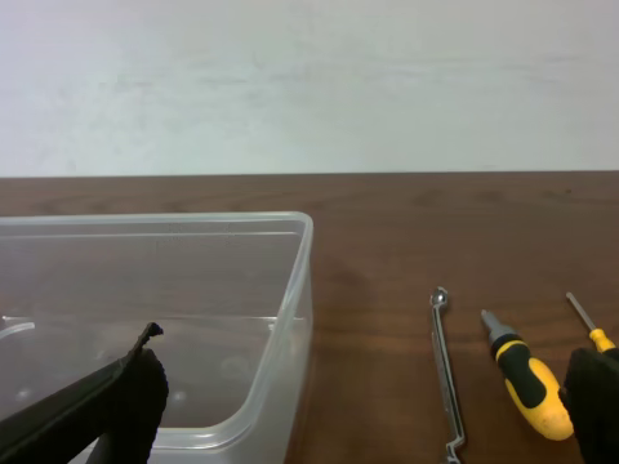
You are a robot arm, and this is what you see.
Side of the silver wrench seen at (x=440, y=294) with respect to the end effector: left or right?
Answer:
Right.
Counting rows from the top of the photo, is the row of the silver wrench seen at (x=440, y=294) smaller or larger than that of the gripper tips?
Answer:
Smaller.
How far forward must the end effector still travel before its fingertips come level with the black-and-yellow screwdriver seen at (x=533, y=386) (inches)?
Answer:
5 in.
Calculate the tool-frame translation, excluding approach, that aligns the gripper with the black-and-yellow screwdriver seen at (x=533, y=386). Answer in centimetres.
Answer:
10 cm right and 12 cm down.
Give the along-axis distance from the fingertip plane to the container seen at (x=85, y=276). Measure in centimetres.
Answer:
23 cm.
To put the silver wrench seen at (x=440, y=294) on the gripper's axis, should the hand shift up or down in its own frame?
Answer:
Down.
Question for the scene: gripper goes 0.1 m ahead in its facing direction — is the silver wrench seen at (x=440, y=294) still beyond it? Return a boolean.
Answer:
True
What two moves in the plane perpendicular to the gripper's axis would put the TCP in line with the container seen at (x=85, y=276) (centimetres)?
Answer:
23 cm left and 11 cm down.
